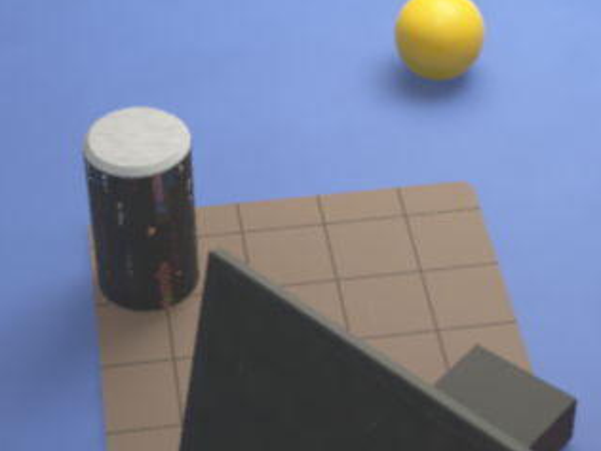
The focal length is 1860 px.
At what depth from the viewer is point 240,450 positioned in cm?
94.4

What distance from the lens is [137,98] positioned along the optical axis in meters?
1.372

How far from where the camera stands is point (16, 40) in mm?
1427

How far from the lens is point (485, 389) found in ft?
3.595

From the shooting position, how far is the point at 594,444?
1113 millimetres

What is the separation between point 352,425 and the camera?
880 mm

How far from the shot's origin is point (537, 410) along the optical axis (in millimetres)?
1083

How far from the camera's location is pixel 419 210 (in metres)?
1.272
